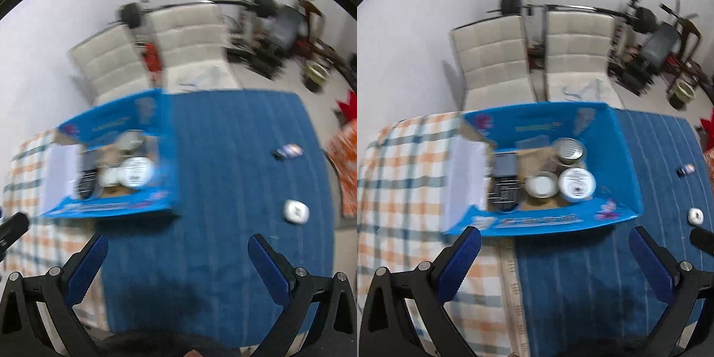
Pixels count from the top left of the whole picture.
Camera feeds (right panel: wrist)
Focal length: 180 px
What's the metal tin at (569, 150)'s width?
About 6.0 centimetres
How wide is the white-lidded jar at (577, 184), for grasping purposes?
About 7.7 centimetres
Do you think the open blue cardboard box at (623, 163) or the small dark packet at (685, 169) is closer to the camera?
The open blue cardboard box
